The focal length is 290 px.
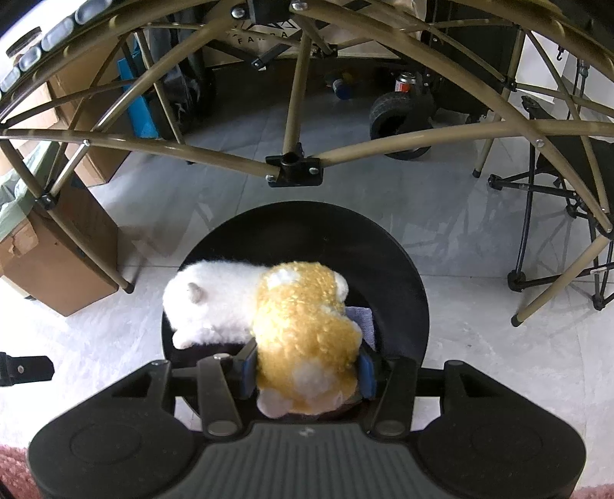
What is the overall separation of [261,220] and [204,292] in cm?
15.0

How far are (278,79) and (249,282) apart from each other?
1221mm

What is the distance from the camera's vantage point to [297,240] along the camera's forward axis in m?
0.316

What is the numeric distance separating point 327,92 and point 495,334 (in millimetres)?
969

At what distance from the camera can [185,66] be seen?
1.711 ft

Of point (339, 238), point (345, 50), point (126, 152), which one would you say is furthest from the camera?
point (126, 152)

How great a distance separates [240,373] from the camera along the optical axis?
0.293 ft

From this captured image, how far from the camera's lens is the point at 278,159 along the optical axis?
235 mm

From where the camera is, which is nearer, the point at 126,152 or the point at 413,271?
the point at 413,271

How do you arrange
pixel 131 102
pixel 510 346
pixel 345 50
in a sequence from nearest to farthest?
1. pixel 131 102
2. pixel 510 346
3. pixel 345 50

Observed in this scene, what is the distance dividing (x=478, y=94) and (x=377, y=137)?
56.2 centimetres

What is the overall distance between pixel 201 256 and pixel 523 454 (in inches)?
10.57

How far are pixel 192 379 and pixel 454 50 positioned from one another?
2.395 ft

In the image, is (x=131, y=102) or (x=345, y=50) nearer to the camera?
(x=131, y=102)

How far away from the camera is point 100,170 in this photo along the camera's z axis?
725 mm

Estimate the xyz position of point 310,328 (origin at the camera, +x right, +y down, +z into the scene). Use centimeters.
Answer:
(0.1, 2.1, 11.6)

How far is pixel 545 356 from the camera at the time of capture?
16.37 inches

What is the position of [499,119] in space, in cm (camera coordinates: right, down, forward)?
(44.0, -36.2, 47.6)

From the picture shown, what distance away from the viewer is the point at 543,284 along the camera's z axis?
44.7 centimetres

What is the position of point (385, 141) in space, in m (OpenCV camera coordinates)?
(0.063, -0.109, 0.208)

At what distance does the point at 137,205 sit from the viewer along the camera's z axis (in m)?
0.692

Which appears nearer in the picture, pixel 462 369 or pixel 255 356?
pixel 462 369

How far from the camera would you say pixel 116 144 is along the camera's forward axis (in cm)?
20.3
